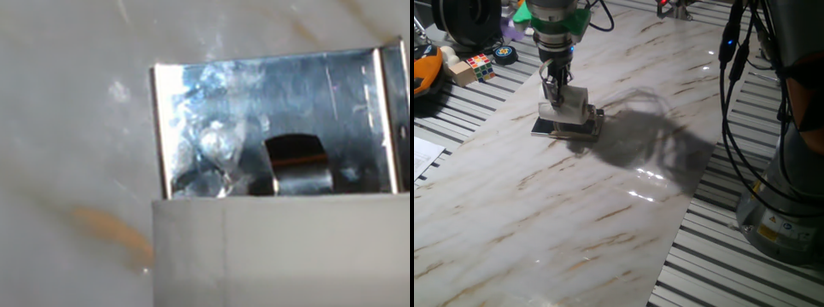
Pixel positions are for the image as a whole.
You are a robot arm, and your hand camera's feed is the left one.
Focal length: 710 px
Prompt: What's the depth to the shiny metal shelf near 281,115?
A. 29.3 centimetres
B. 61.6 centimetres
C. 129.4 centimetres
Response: A

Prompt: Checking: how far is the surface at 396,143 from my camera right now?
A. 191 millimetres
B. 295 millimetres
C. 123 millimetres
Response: B

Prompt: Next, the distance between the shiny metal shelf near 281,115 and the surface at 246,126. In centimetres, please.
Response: 1.5 centimetres

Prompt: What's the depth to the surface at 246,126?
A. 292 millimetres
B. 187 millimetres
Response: A

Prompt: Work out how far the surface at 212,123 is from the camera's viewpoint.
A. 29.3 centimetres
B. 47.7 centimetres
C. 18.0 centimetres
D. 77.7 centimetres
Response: A

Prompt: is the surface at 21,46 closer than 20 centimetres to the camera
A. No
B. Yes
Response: A

